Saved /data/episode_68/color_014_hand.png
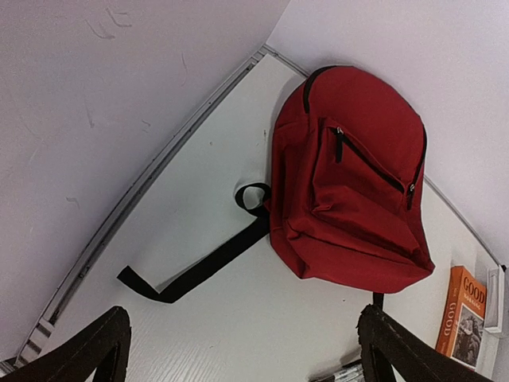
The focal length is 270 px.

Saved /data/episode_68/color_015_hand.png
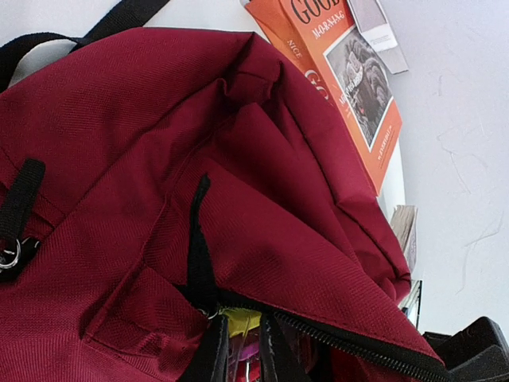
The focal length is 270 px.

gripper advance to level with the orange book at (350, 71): 26.0 cm
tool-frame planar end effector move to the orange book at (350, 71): 12.2 cm right, 8.6 cm up
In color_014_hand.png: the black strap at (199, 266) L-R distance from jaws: 6.4 cm left
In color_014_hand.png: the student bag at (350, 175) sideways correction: 15.5 cm right
